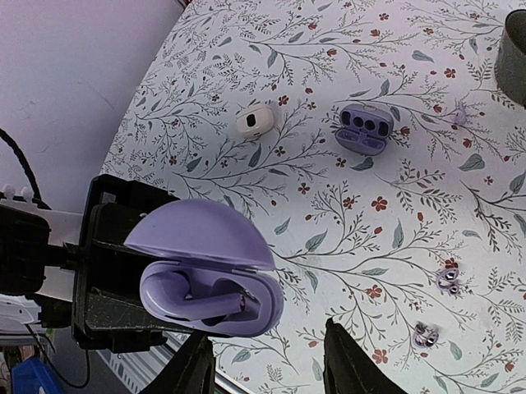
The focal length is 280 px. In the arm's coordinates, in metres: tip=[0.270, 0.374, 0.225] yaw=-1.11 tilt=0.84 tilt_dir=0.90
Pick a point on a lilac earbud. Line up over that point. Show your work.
Lilac earbud: at (167, 287)
Going straight down, the gripper lands at: (354, 294)
Error right in the picture ~ -0.018 m
Error up in the picture ~ 0.019 m
Picture right, in the arm's axes = (cos(yaw), sin(yaw)) = (cos(-1.11), sin(-1.11)) = (0.445, -0.896)
Picture up, in the arm's axes = (-sin(yaw), cos(yaw)) = (0.896, 0.445)
Move = error right * picture right + error up * picture up = -0.018 * (0.445, -0.896) + 0.019 * (0.896, 0.445) = (0.009, 0.025) m
Target = tip + move = (0.270, 0.374) + (0.009, 0.025) = (0.279, 0.399) m
Distance to move = sqrt(0.009**2 + 0.025**2) = 0.027 m
Already lined up (within 0.02 m)? 0.027 >= 0.02, so no
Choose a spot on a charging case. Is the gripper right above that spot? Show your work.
Charging case: at (201, 240)
Going straight down, the gripper lands at: (354, 294)
Error right in the picture ~ -0.002 m
Error up in the picture ~ 0.032 m
Picture right, in the arm's axes = (cos(yaw), sin(yaw)) = (cos(-1.11), sin(-1.11)) = (0.445, -0.896)
Picture up, in the arm's axes = (-sin(yaw), cos(yaw)) = (0.896, 0.445)
Move = error right * picture right + error up * picture up = -0.002 * (0.445, -0.896) + 0.032 * (0.896, 0.445) = (0.028, 0.016) m
Target = tip + move = (0.270, 0.374) + (0.028, 0.016) = (0.298, 0.390) m
Distance to move = sqrt(0.028**2 + 0.016**2) = 0.032 m
Lined up (within 0.02 m)? 0.032 >= 0.02, so no
